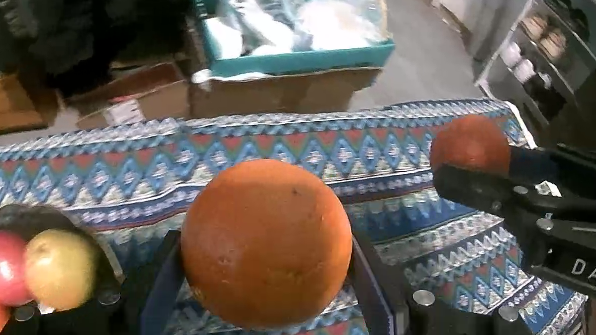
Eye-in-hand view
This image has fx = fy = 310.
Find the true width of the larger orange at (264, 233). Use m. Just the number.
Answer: 0.055
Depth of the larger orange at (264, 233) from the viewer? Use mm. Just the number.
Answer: 87
